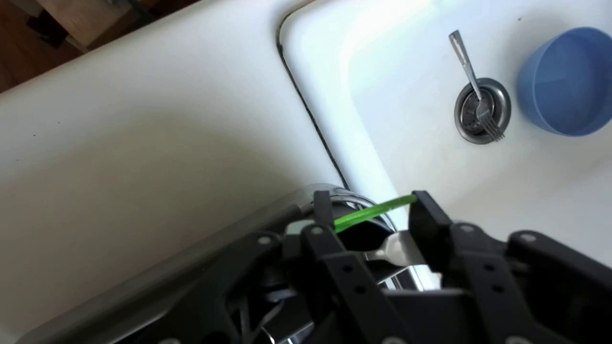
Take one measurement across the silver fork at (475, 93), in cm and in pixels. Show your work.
Actual span ~ 20.4 cm
Opposite edges: (450, 34), (496, 141)
Span in the image = sqrt((496 - 450)**2 + (141 - 34)**2) = 116 px
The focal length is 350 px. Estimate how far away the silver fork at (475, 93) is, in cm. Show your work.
Depth = focal length * actual span / span in the image = 350 * 20.4 / 116 = 61.6 cm
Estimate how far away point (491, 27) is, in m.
0.575
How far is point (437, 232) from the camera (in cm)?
13.4
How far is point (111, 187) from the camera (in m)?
0.320
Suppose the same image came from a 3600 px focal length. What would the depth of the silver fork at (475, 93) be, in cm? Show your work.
Depth = focal length * actual span / span in the image = 3600 * 20.4 / 116 = 633.1 cm
